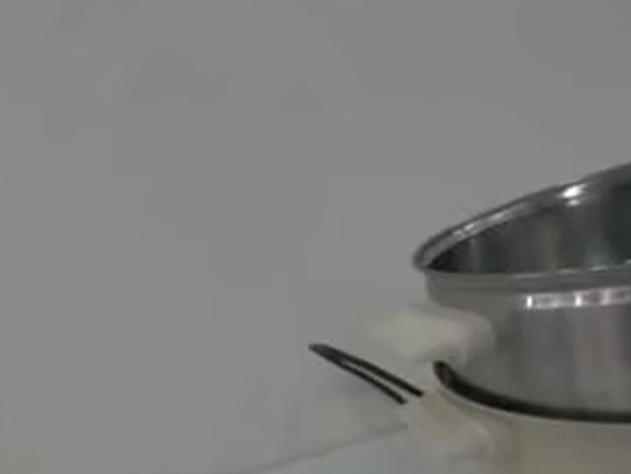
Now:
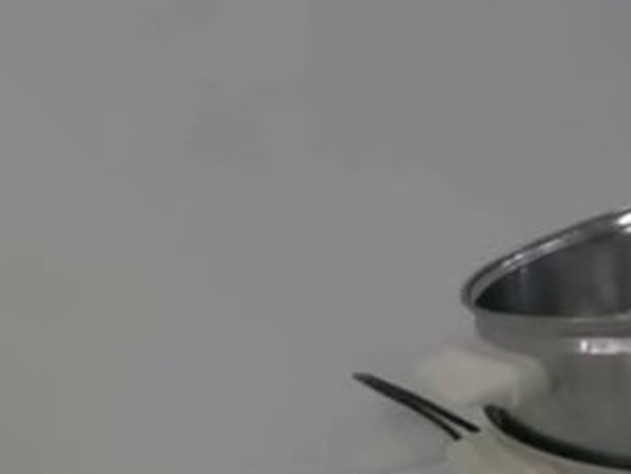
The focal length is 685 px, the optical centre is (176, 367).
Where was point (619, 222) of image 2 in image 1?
[563, 195]
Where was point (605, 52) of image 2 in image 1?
[551, 34]
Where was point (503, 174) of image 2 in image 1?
[455, 151]
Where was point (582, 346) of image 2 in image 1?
[527, 302]
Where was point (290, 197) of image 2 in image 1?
[248, 170]
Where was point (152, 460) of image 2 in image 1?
[110, 433]
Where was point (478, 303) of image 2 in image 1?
[431, 266]
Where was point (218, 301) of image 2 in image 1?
[176, 273]
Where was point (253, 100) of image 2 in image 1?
[212, 72]
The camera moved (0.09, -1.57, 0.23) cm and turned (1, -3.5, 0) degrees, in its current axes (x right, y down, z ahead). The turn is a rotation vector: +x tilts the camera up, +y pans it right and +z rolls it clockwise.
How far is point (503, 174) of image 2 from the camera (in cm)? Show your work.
In image 1: (455, 151)
Lens distortion: small
With the camera's turn undone = (455, 151) rotated by (-1, 3.5, 0) degrees = (503, 158)
Disparity in y = 158 - 174 = -16 px
Pixels from centre = 158 - 367 = -209 px
Depth = (focal length * move down - pixels from centre * move ahead) / disparity = (685 * (-1.57) - (-209) * 0.23) / (-16) = (-1075.45 - (-48.07)) / (-16) = -1027.38 / (-16) = 64.2 cm
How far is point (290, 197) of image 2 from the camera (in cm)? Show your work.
In image 1: (248, 170)
Lens distortion: small
With the camera's turn undone = (248, 170) rotated by (-1, 3.5, 0) degrees = (290, 181)
Disparity in y = 181 - 197 = -16 px
Pixels from centre = 181 - 367 = -186 px
Depth = (focal length * move down - pixels from centre * move ahead) / disparity = (685 * (-1.57) - (-186) * 0.23) / (-16) = (-1075.45 - (-42.78)) / (-16) = -1032.67 / (-16) = 64.5 cm
